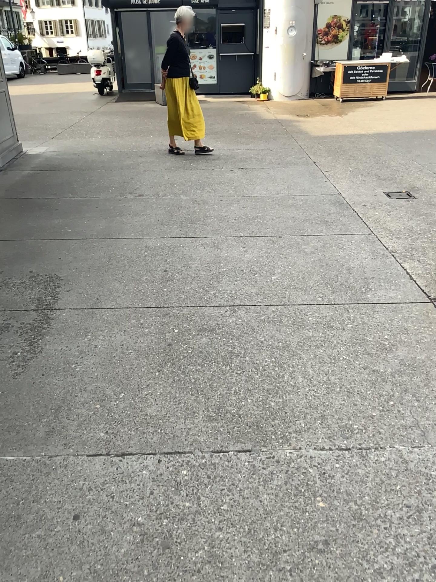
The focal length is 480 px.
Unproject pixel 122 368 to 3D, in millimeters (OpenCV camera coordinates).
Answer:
(-452, 400, 2312)

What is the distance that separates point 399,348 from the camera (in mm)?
2414

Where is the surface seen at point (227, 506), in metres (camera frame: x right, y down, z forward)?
(0.03, 0.74, 1.61)

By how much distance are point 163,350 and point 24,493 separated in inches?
37.3

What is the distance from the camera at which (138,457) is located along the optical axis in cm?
181

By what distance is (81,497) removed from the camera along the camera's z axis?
1655 millimetres

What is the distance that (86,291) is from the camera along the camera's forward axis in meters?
3.04

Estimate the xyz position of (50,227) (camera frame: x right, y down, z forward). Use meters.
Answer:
(-1.42, -0.49, 4.10)

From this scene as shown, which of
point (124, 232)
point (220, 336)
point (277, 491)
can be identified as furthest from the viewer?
point (124, 232)

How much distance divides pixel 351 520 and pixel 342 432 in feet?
1.29

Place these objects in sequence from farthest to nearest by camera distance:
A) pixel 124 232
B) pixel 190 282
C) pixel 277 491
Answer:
pixel 124 232 > pixel 190 282 > pixel 277 491

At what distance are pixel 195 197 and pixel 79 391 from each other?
294 cm

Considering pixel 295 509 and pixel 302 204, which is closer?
pixel 295 509

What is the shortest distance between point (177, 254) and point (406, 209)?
2.19 metres

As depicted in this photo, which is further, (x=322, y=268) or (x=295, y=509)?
(x=322, y=268)

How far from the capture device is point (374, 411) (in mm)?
2002

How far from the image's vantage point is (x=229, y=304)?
285 cm

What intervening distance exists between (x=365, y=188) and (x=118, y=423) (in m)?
3.88

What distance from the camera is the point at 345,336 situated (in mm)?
2518

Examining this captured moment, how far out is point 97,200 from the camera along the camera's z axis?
4.73 meters

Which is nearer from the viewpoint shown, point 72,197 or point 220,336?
point 220,336

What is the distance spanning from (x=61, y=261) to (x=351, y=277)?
6.64 feet

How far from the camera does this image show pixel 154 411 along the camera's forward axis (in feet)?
6.70
